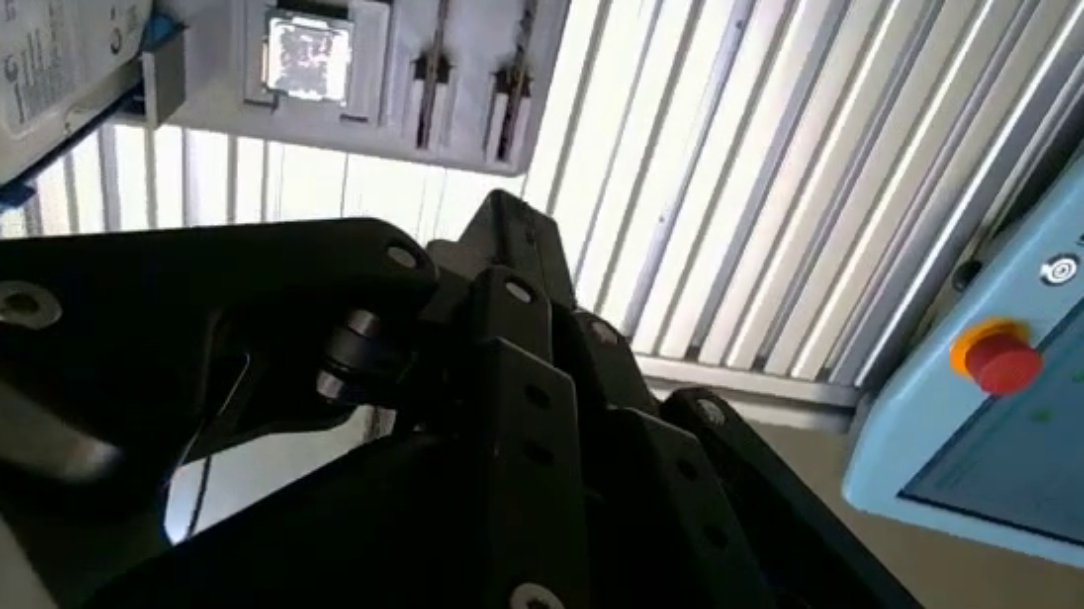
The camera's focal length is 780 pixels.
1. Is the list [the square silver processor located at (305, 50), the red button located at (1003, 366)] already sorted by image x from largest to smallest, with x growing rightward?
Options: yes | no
no
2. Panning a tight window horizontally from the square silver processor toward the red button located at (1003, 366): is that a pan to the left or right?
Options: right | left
right
